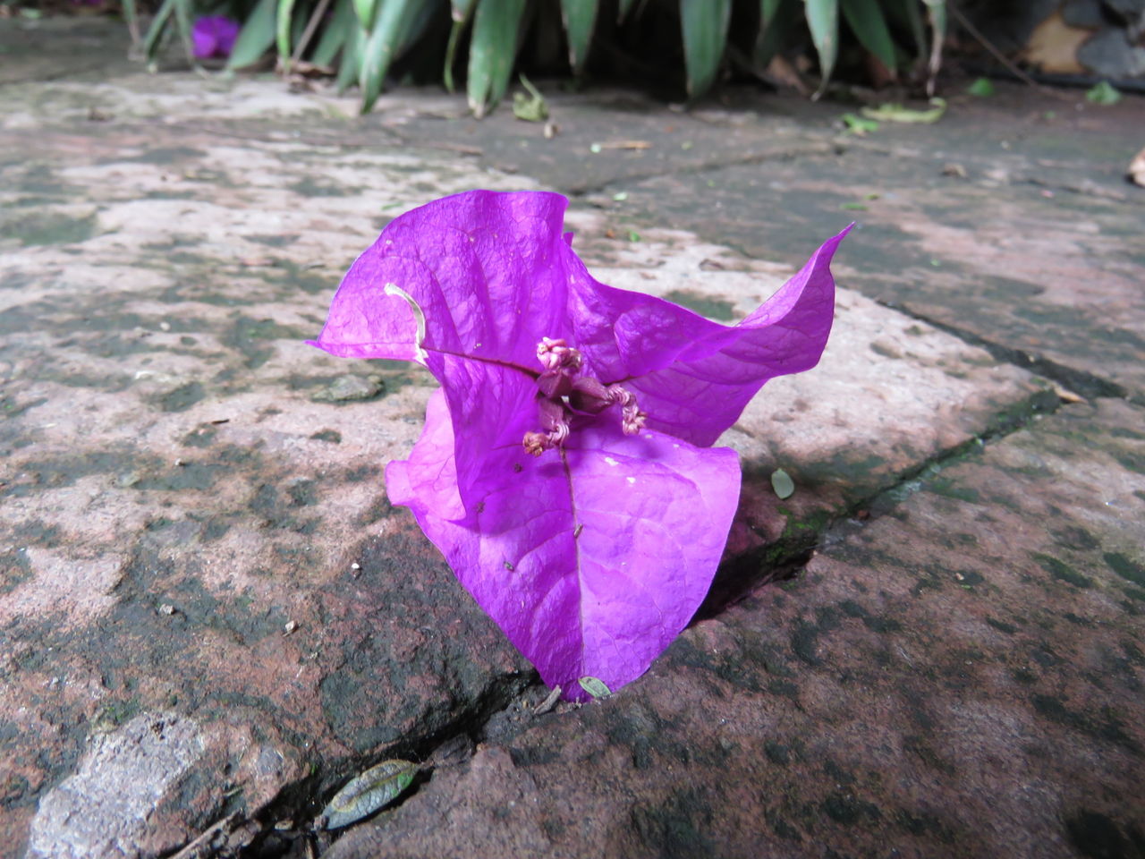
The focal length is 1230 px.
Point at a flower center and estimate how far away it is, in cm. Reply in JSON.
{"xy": [572, 397], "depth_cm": 10.8}
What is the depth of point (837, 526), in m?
0.12
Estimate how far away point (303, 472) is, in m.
0.12
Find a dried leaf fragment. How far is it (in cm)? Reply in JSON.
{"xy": [368, 793], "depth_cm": 9.1}
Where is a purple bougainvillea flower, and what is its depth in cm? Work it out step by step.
Position in the image: (565, 420)
Edges: (437, 200), (680, 626)
Span in pixels = √((680 - 437)² + (626 - 200)²) = 490 px
Physical span ≈ 4.1 cm
Distance from the camera = focal length · physical span / span in pixels = 1230 · 4.1 / 490 = 10.3 cm
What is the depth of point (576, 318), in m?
0.11
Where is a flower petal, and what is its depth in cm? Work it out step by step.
Position in the image: (585, 545)
Edges: (393, 501), (719, 556)
Span in pixels = √((719 - 393)² + (556 - 501)²) = 331 px
Physical span ≈ 2.7 cm
Distance from the camera = focal length · physical span / span in pixels = 1230 · 2.7 / 331 = 10.0 cm
